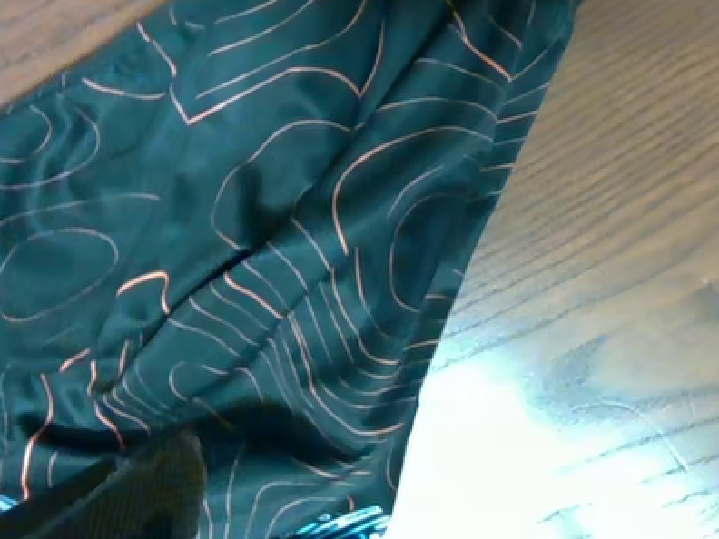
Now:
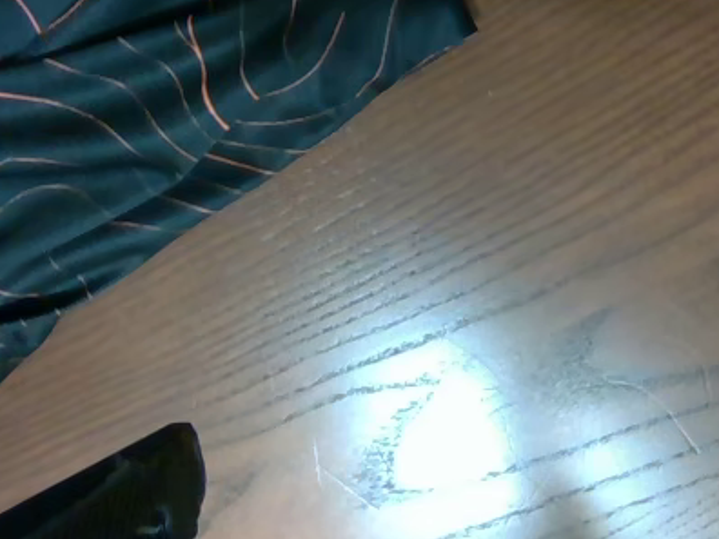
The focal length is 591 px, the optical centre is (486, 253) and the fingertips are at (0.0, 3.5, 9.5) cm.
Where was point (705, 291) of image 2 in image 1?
[685, 322]
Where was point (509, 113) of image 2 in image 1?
[517, 174]
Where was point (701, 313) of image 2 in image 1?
[683, 341]
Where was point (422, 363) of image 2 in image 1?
[447, 384]
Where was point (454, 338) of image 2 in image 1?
[472, 362]
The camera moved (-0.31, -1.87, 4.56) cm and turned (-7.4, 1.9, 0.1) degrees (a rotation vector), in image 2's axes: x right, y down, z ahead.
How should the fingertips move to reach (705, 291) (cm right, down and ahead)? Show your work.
In image 1: (685, 322)
Lens distortion: small
With the camera's turn undone = (685, 322) rotated by (7.4, -1.9, -0.1) degrees = (662, 245)
Shift in y = 245 - 291 = -46 px
Pixels from centre = 245 - 253 = -8 px
Depth = (focal length * move down - pixels from centre * move ahead) / shift = (591 * (-1.87) - (-8) * 4.56) / (-46) = (-1105.17 - (-36.48)) / (-46) = -1068.69 / (-46) = 23.2 cm
Right of the camera = (x - centre x) * depth / focal length = (705 - 486) * 23.2 / 591 = 8.6 cm
Down from the camera = (y - centre y) * depth / focal length = (291 - 253) * 23.2 / 591 = 1.5 cm
Offset = (right, down, depth) - fingertips = (8.6, 1.5, 23.2) - (0.0, 3.5, 9.5) = (8.6, -2.0, 13.7) cm
If I closed now, would that point be between the fingertips? no
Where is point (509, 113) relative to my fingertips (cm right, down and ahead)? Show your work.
In image 1: (517, 174)
Lens distortion: small
With the camera's turn undone = (517, 174) rotated by (7.4, -1.9, -0.1) degrees = (498, 95)
Shift in y = 95 - 113 = -18 px
Pixels from centre = 95 - 253 = -158 px
Depth = (focal length * move down - pixels from centre * move ahead) / shift = (591 * (-1.87) - (-158) * 4.56) / (-18) = (-1105.17 - (-720.48)) / (-18) = -384.69 / (-18) = 21.4 cm
Right of the camera = (x - centre x) * depth / focal length = (509 - 486) * 21.4 / 591 = 0.8 cm
Down from the camera = (y - centre y) * depth / focal length = (113 - 253) * 21.4 / 591 = -5.1 cm
Offset = (right, down, depth) - fingertips = (0.8, -5.1, 21.4) - (0.0, 3.5, 9.5) = (0.8, -8.6, 11.9) cm
If I closed now, would that point be between the fingertips? no
